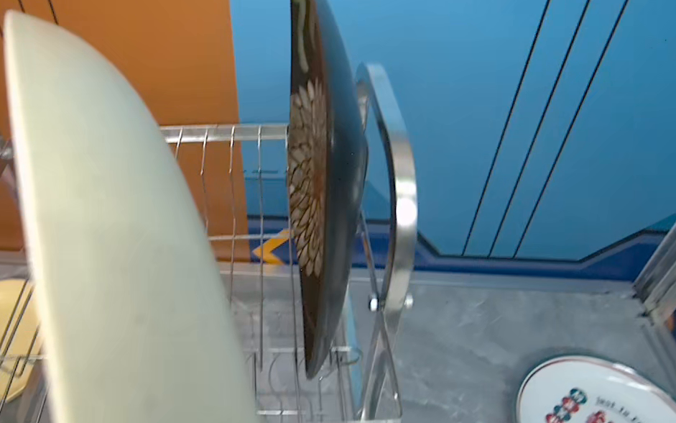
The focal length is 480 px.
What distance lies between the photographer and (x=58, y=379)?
0.056 metres

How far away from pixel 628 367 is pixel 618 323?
0.214 ft

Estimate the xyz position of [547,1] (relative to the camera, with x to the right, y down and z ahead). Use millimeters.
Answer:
(201, -195, 535)

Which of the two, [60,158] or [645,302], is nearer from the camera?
[60,158]

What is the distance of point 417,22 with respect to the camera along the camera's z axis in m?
0.539

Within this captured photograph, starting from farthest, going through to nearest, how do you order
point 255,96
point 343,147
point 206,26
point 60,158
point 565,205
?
point 565,205, point 255,96, point 206,26, point 343,147, point 60,158

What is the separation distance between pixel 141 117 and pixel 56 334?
47mm

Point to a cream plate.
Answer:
(144,331)

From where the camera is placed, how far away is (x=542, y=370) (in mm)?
641

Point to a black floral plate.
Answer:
(322,165)

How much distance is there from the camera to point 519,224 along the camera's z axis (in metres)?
0.733

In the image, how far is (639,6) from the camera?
544 mm

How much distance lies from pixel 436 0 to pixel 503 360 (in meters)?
0.421

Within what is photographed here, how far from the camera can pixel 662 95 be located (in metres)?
0.609

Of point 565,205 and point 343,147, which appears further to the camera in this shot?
point 565,205

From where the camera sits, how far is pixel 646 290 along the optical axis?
0.777 m

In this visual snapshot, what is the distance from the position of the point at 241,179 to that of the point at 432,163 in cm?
25.4

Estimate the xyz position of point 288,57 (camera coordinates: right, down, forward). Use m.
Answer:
(-0.061, -0.164, 0.555)

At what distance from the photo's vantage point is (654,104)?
2.024 ft
